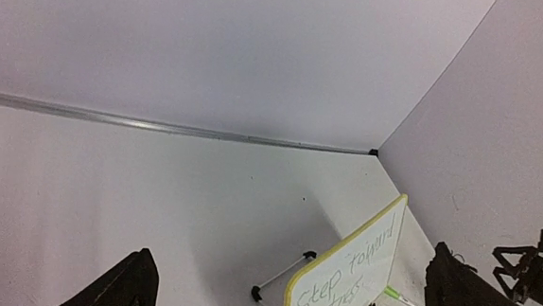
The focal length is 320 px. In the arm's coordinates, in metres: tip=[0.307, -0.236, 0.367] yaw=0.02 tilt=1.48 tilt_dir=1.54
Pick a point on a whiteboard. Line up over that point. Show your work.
Whiteboard: at (331, 292)
Spot straight below the gripper: below the picture
Error right in the picture ≈ 0.186 m
Error up in the picture ≈ 0.130 m
Picture right, in the arm's axes = (cos(yaw), sin(yaw)) = (cos(0.02), sin(0.02)) = (1.000, 0.020)
Picture up, in the arm's axes = (-sin(yaw), cos(yaw)) = (-0.020, 1.000)
Move = error right · picture right + error up · picture up = 0.186 · (1.000, 0.020) + 0.130 · (-0.020, 1.000) = (0.183, 0.134) m
Target = tip + move = (0.307, -0.236) + (0.183, 0.134) = (0.490, -0.102) m
Distance to move = √(0.183² + 0.134²) = 0.227 m
Lined up before the move (within 0.02 m)? 0.227 ≥ 0.02, so no
